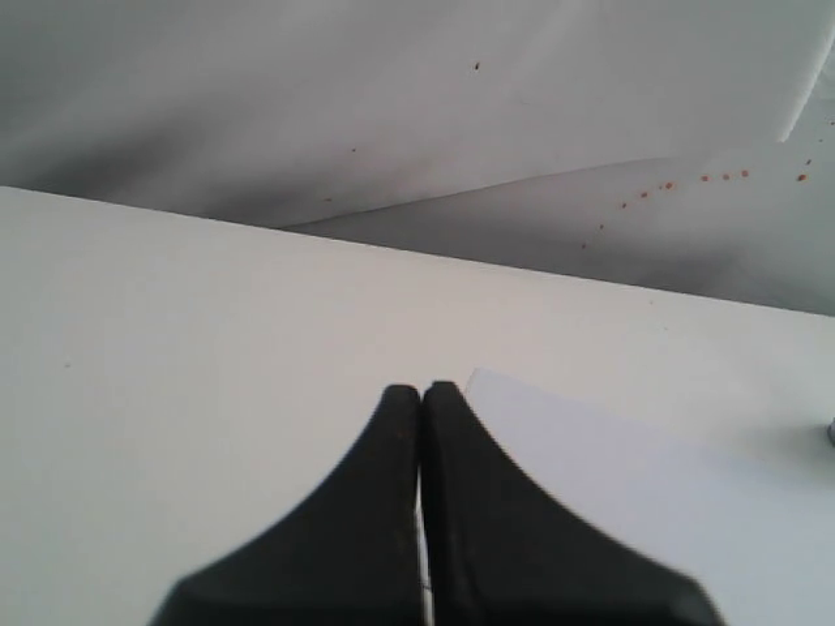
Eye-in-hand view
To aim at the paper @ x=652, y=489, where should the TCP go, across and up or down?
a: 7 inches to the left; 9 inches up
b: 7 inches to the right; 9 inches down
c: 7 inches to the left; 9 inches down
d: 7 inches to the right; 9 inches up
b
